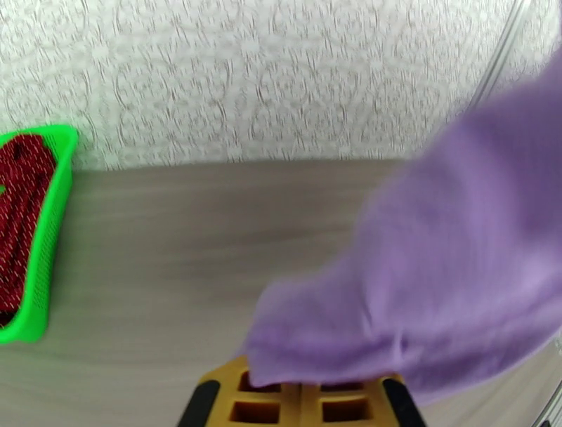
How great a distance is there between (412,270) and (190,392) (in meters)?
0.304

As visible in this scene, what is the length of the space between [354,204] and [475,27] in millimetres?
517

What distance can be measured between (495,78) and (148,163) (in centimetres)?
84.3

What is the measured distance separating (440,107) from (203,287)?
0.664 metres

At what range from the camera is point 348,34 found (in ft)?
1.432

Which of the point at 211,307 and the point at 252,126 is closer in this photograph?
the point at 211,307

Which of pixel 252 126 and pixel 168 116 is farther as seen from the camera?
pixel 252 126

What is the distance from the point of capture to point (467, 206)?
0.084 meters

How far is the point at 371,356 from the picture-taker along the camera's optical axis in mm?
65

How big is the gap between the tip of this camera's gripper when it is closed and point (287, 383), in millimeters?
31

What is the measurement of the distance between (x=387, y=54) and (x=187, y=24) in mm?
367

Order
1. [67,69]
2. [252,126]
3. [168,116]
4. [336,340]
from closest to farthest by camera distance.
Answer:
[336,340]
[67,69]
[168,116]
[252,126]

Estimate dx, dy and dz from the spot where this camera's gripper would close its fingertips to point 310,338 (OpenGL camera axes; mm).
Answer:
(3, 17, 25)

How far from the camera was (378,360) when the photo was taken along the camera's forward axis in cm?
6.4

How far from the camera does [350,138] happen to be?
624 mm

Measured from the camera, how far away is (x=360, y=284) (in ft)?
0.239

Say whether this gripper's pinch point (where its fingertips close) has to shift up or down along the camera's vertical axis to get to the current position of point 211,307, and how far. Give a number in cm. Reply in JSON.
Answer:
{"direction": "down", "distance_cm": 7.8}

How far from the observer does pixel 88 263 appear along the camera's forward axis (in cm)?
33.3

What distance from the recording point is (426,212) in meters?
0.084

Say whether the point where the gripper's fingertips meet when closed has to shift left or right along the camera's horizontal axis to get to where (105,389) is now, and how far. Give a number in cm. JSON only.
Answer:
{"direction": "left", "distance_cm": 21.3}

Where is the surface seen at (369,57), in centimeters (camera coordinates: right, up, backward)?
(14.7, 27.9, -48.2)

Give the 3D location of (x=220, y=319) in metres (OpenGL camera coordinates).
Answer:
(-0.086, -0.139, -0.341)

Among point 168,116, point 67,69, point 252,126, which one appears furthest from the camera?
point 252,126

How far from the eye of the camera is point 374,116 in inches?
23.57

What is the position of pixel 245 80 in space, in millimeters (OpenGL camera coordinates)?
(-74, 210, -453)

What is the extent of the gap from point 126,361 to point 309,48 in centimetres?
52.8

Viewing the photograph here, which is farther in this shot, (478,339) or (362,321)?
(478,339)
